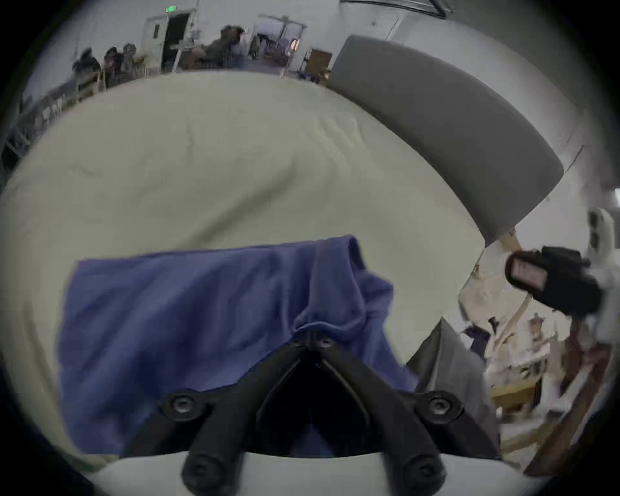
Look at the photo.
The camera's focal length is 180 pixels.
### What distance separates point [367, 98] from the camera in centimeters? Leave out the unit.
80.0

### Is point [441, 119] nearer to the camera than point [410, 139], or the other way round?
point [441, 119]

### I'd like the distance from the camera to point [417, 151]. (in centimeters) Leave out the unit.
69.6

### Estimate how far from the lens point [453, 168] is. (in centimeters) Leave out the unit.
57.7

